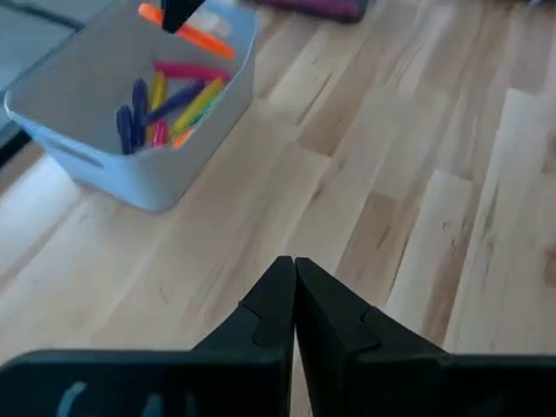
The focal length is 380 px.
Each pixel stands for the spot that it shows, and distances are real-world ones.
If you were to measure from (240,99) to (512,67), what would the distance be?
1.016 feet

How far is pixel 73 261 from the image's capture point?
0.963 feet

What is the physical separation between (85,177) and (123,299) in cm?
11.3

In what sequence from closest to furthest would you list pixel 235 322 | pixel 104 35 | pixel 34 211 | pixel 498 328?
pixel 235 322 → pixel 498 328 → pixel 34 211 → pixel 104 35

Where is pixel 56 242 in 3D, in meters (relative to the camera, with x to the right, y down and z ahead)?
(-0.184, 0.028, 0.302)

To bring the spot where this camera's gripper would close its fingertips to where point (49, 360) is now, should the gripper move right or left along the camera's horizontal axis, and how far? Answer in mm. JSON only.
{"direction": "left", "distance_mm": 27}

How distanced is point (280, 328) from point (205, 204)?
268 mm

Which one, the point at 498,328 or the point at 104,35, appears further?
the point at 104,35

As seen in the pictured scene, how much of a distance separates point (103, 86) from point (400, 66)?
31.6cm

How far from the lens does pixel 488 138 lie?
0.368m

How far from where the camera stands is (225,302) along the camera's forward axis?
0.277 metres

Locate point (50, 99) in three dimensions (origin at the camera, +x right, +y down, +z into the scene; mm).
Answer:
(-194, -93, 312)

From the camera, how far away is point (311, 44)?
0.448 metres

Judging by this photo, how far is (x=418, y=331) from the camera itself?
26.8cm

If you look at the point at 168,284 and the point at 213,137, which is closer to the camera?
the point at 168,284

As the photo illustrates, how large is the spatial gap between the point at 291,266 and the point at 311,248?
20.7 centimetres

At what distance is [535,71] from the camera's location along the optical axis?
423 mm

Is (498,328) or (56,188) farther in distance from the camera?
(56,188)

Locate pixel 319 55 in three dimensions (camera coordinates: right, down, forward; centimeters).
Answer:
(4.7, -17.8, 43.7)

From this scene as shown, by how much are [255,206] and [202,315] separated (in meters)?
0.102

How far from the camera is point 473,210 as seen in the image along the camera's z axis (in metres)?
0.323

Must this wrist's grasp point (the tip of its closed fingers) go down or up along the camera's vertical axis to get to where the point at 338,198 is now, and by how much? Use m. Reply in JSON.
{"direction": "up", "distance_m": 0.029}

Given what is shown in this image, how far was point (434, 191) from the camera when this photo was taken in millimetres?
333

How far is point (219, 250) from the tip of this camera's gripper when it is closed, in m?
0.199

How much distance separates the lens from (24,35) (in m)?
1.770

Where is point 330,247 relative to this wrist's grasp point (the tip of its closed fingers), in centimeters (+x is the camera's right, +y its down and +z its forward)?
(3.6, 1.1, 19.4)

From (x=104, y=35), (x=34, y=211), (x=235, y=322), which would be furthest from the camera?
(x=104, y=35)
